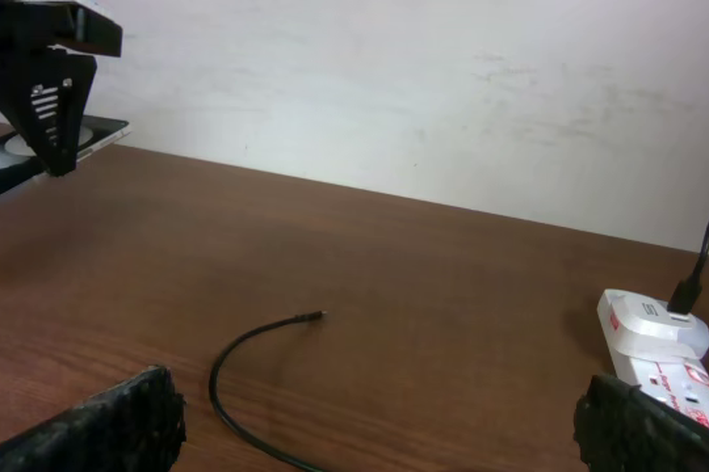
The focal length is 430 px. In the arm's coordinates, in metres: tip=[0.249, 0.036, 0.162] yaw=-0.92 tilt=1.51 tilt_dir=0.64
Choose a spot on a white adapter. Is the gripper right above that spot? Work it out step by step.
White adapter: pixel (657, 338)
Where the gripper would land: below the image
Gap right in the image ~ 0.225 m
Gap up in the image ~ 0.185 m
Image right, in the arm's axes = (cos(yaw), sin(yaw)) = (cos(-0.92), sin(-0.92)) = (0.606, -0.796)
Image up, in the arm's axes = (-sin(yaw), cos(yaw)) = (0.796, 0.606)
Move = gap right * image right + gap up * image up = 0.225 * (0.606, -0.796) + 0.185 * (0.796, 0.606) = (0.284, -0.067) m
Target = tip + move = (0.249, 0.036) + (0.284, -0.067) = (0.533, -0.031) m
Distance to move = sqrt(0.284**2 + (-0.067)**2) = 0.292 m
Lined up (within 0.02 m)? 0.292 >= 0.02, so no
